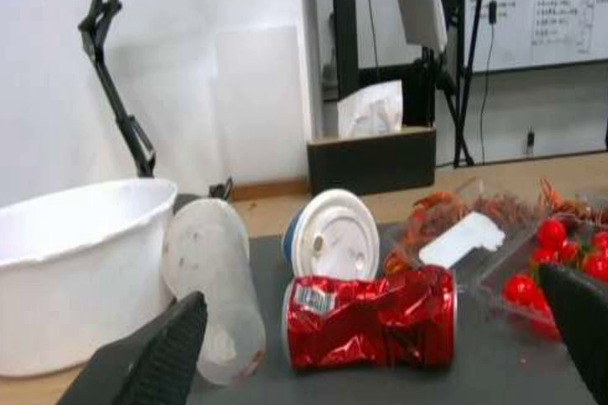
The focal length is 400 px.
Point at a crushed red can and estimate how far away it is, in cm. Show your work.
Pixel: (391, 320)
Edge pixels: (282, 319), (456, 316)
Size in pixels = √((456 - 282)² + (319 - 316)²) = 174 px
True size ≈ 13.0 cm
Depth = focal length · true size / size in pixels = 400 · 13.0 / 174 = 29.9 cm
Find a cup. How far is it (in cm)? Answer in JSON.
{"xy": [206, 244], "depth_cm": 36.6}
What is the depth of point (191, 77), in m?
0.779
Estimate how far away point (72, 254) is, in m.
0.334
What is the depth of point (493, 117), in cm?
279.4
